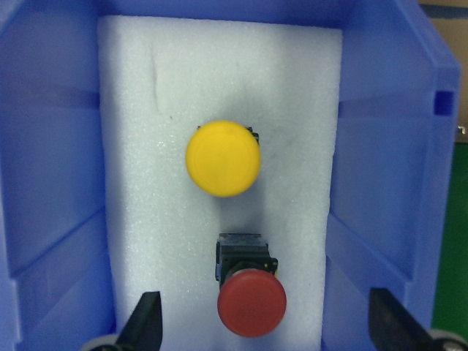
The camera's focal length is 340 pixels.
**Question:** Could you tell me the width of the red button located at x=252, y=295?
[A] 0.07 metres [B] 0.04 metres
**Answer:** B

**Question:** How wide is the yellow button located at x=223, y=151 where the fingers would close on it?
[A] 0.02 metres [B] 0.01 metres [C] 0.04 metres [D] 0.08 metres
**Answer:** C

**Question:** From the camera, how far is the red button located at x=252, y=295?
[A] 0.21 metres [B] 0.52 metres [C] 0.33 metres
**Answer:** A

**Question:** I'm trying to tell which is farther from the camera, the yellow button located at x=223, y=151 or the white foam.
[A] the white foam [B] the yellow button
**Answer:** A

